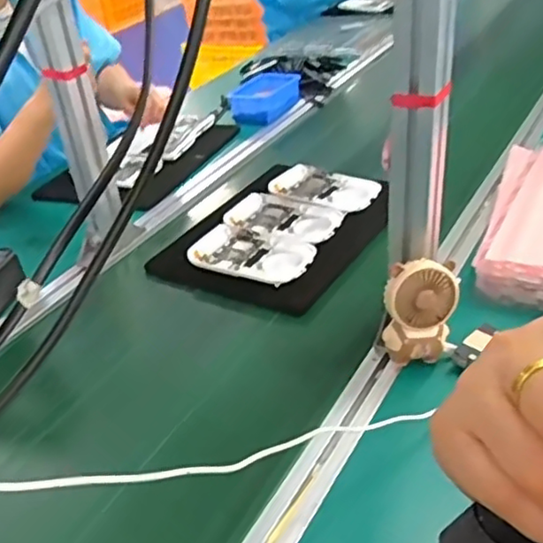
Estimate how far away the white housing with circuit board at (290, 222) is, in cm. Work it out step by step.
Opposite edges: (230, 208), (335, 232)
True span ~ 15.2 cm
Span in pixels = sqrt((335 - 230)**2 + (232 - 208)**2) = 108 px
Focal length ~ 640 px
Depth = focal length * true span / span in pixels = 640 * 15.2 / 108 = 90.1 cm
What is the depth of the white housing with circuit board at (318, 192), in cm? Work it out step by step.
Opposite edges: (274, 177), (374, 200)
True span ~ 15.3 cm
Span in pixels = sqrt((374 - 274)**2 + (200 - 177)**2) = 103 px
Depth = focal length * true span / span in pixels = 640 * 15.3 / 103 = 95.1 cm
